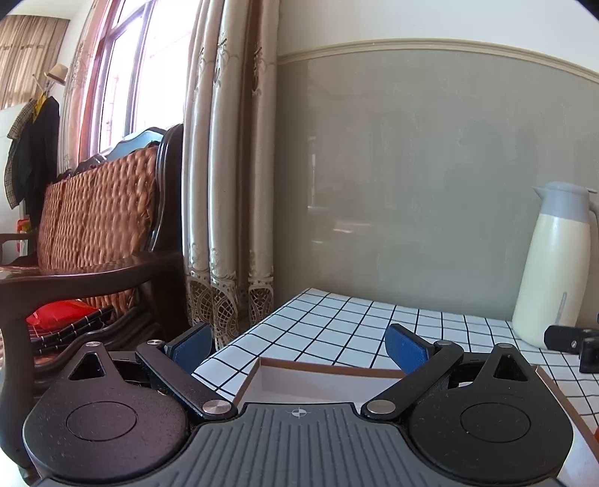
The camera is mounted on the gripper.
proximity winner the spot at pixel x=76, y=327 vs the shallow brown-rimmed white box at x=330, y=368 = shallow brown-rimmed white box at x=330, y=368
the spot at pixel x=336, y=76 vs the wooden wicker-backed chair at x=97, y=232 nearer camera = spot at pixel x=336, y=76
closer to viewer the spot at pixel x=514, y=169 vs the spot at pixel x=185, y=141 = spot at pixel x=514, y=169
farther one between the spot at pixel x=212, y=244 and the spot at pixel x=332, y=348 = spot at pixel x=212, y=244
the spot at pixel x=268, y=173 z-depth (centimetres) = 56
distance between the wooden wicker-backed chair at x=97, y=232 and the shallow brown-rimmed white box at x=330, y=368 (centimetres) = 86
